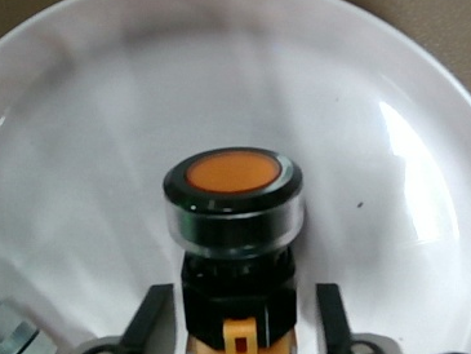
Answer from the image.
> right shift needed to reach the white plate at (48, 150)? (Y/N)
N
